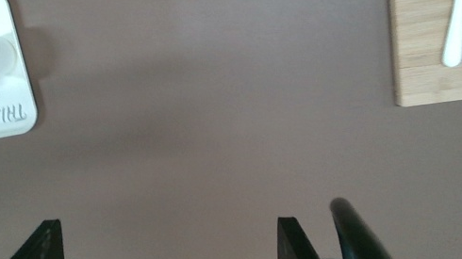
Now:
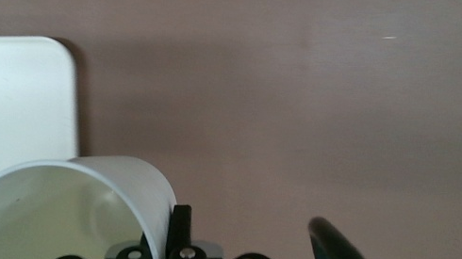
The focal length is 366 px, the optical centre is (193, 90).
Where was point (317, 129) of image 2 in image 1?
[180, 10]
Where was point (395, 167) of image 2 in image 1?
[237, 24]
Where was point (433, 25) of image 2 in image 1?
out of view
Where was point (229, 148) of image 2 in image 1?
[126, 37]
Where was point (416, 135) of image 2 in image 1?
out of view
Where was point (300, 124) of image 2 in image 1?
[169, 10]
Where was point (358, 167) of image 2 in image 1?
[214, 30]
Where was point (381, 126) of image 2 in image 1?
out of view
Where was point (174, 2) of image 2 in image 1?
out of view
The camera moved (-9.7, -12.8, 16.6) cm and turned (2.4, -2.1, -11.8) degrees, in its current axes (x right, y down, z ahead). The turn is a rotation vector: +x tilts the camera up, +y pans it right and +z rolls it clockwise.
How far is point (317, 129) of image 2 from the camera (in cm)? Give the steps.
Match in image 1: (180, 10)
Lens distortion: small
With the camera's turn undone = (180, 10) rotated by (-2.4, 2.1, 11.8) degrees = (208, 26)
Disparity in x = 208 − 317 = -109 px
Pixels from centre = 208 − 193 = 15 px
Depth = (focal length × move right − pixels from centre × move ahead) ÷ disparity = (366 × (-9.7) − 15 × 16.6) ÷ (-109) = (-3550.2 − 249) ÷ (-109) = -3799.2 ÷ (-109) = 34.9 cm
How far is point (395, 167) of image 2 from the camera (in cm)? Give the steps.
Match in image 1: (237, 24)
Lens distortion: small
With the camera's turn undone = (237, 24) rotated by (-2.4, 2.1, 11.8) degrees = (261, 51)
Disparity in x = 261 − 395 = -134 px
Pixels from centre = 261 − 193 = 68 px
Depth = (focal length × move right − pixels from centre × move ahead) ÷ disparity = (366 × (-9.7) − 68 × 16.6) ÷ (-134) = (-3550.2 − 1128.8) ÷ (-134) = -4679 ÷ (-134) = 34.9 cm
